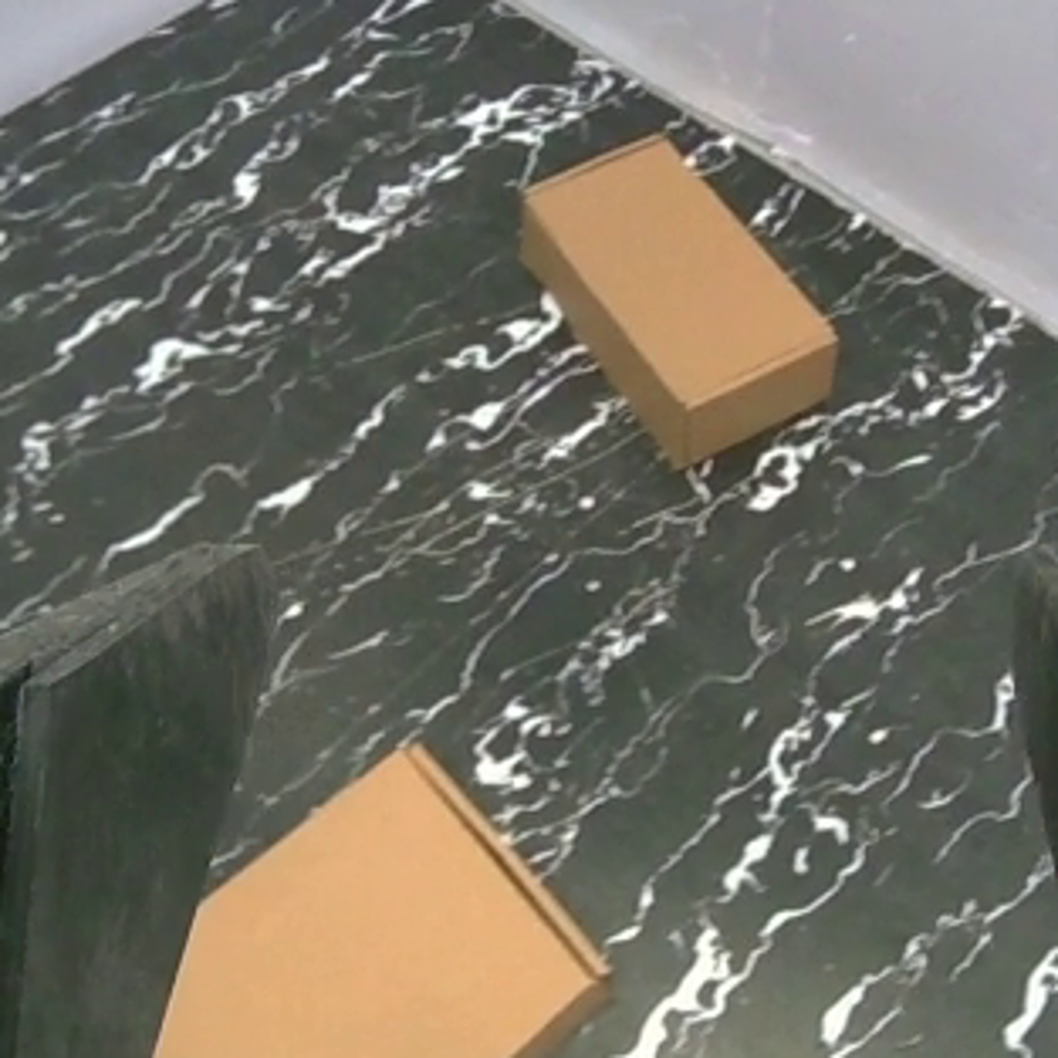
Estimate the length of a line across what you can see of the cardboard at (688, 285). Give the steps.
Physical size ≈ 10.6 cm
Edge pixels: (596, 356), (752, 237)
Size in the image = √((752 - 596)² + (356 - 237)²) = 196 px
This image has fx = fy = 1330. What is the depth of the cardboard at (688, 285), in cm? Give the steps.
Distance from the camera = focal length × physical size / size in the image = 1330 × 10.6 / 196 = 71.9 cm
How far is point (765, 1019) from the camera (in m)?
0.537
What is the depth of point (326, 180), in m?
0.828
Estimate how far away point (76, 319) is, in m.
0.763
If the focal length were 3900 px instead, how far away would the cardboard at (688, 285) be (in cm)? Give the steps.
Distance from the camera = focal length × physical size / size in the image = 3900 × 10.6 / 196 = 210.9 cm
